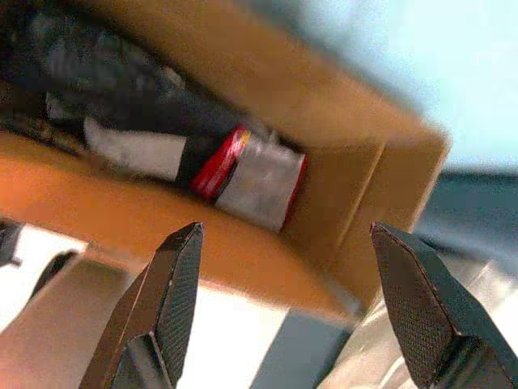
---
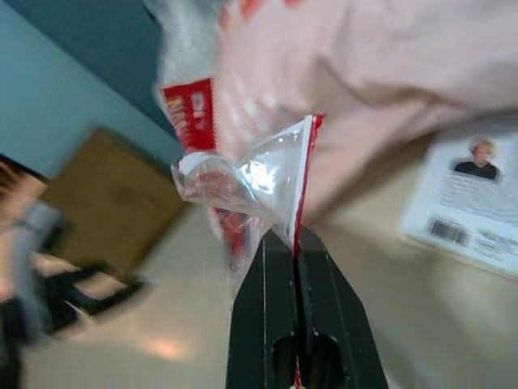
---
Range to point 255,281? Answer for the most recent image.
about 77 mm

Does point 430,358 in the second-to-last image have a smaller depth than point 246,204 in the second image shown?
yes

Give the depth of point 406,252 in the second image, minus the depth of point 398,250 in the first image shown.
152 mm

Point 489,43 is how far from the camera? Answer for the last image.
about 190 mm

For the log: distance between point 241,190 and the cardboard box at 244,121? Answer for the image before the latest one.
about 103 mm

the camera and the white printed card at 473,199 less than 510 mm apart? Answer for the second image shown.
yes

